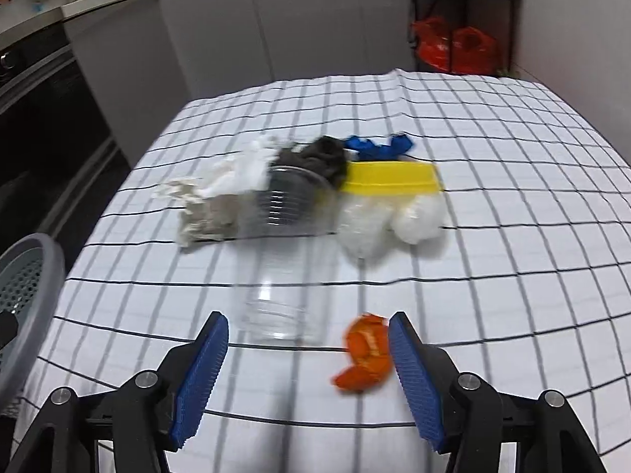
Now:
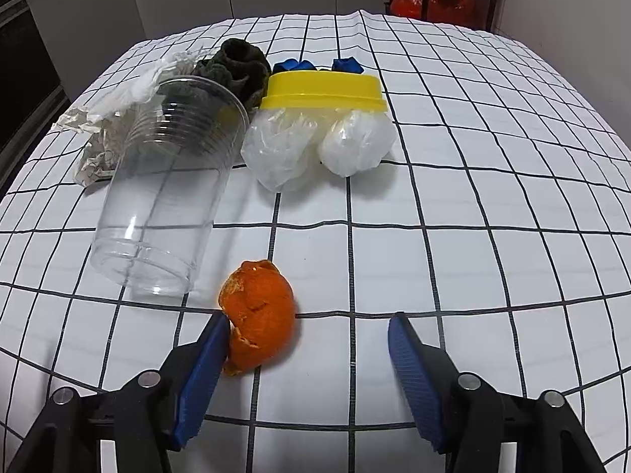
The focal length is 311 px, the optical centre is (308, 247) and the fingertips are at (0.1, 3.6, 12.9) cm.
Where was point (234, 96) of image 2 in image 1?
[327, 183]
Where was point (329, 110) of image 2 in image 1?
[401, 196]
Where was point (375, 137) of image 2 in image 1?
[435, 214]
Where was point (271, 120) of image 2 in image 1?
[359, 206]
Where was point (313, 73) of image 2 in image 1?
[387, 164]
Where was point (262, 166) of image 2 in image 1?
[353, 240]
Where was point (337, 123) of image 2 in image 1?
[407, 205]
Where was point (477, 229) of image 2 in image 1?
[511, 276]
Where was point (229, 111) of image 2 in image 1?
[323, 194]
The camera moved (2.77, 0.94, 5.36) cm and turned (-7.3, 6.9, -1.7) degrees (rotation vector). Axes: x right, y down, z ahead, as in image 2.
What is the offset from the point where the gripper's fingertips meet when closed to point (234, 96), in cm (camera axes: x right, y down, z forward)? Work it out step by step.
Match in image 1: (327, 183)
Lens distortion: too large to triangulate
Estimated depth ≈ 14.2 cm
Right of the camera ≈ -3.8 cm
Down from the camera ≈ -7.7 cm
From the fingertips = (right, down, depth) − fingertips = (-3.8, -7.7, 14.2) − (0.1, 3.6, 12.9) = (-3.9, -11.3, 1.3) cm
Is that point where the fingertips would close? no
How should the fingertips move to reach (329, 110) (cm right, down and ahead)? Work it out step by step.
Match in image 1: (401, 196)
Lens distortion: too large to triangulate
Estimated depth ≈ 13.9 cm
Right of the camera ≈ 1.0 cm
Down from the camera ≈ -6.6 cm
From the fingertips = (right, down, depth) − fingertips = (1.0, -6.6, 13.9) − (0.1, 3.6, 12.9) = (0.9, -10.2, 1.0) cm
Is that point where the fingertips would close? no
